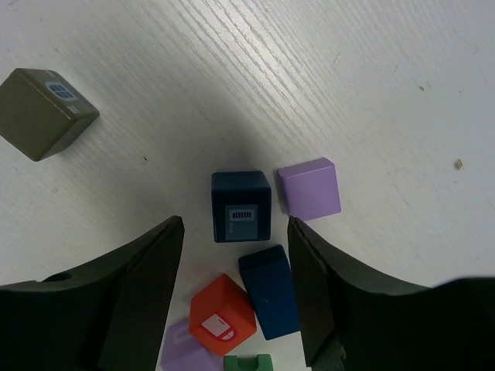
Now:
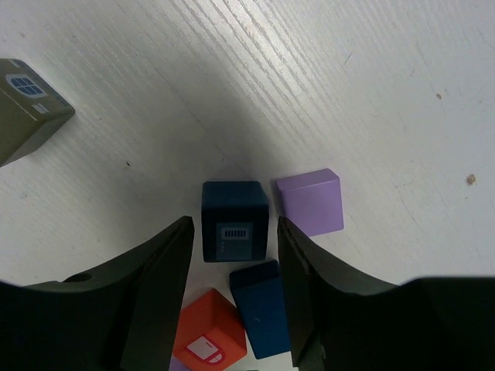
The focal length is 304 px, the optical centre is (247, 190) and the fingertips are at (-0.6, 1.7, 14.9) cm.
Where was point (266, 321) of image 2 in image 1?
[274, 302]
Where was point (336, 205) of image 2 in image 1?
[332, 189]
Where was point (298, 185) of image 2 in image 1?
[297, 172]
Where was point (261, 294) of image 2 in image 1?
[268, 276]
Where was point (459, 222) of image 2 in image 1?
[451, 206]
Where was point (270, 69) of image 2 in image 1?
[268, 70]
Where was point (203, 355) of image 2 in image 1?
[216, 333]
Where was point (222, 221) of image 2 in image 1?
[230, 204]
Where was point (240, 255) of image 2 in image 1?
[247, 235]
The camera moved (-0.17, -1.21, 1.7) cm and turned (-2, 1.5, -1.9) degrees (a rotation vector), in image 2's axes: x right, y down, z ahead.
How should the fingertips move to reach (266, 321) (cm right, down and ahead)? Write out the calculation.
In image 1: (274, 302)
Lens distortion: small
Without the rotation = (274, 302) rotated by (2, -1.5, 1.9) degrees = (262, 291)
Shift in y = 291 − 321 = -30 px
Pixels from centre = 291 − 190 = 101 px
Depth = (focal length × move down − pixels from centre × move ahead) / shift = (304 × (-1.21) − 101 × 1.7) / (-30) = (-367.84 − 171.7) / (-30) = -539.54 / (-30) = 18.0 cm
Right of the camera = (x − centre x) × depth / focal length = (266 − 247) × 18.0 / 304 = 1.1 cm
Down from the camera = (y − centre y) × depth / focal length = (321 − 190) × 18.0 / 304 = 7.8 cm
From the fingertips = (right, down, depth) − fingertips = (1.1, 7.8, 18.0) − (-0.6, 1.7, 14.9) = (1.7, 6.1, 3.1) cm
Between the fingers? no
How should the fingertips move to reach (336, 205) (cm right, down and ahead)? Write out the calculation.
In image 1: (332, 189)
Lens distortion: small
Without the rotation = (332, 189) rotated by (2, -1.5, 1.9) degrees = (324, 181)
Shift in y = 181 − 205 = -24 px
Pixels from centre = 181 − 190 = -9 px
Depth = (focal length × move down − pixels from centre × move ahead) / shift = (304 × (-1.21) − (-9) × 1.7) / (-24) = (-367.84 − (-15.3)) / (-24) = -352.54 / (-24) = 14.7 cm
Right of the camera = (x − centre x) × depth / focal length = (336 − 247) × 14.7 / 304 = 4.3 cm
Down from the camera = (y − centre y) × depth / focal length = (205 − 190) × 14.7 / 304 = 0.7 cm
From the fingertips = (right, down, depth) − fingertips = (4.3, 0.7, 14.7) − (-0.6, 1.7, 14.9) = (4.9, -1.0, -0.2) cm
Between the fingers? maybe
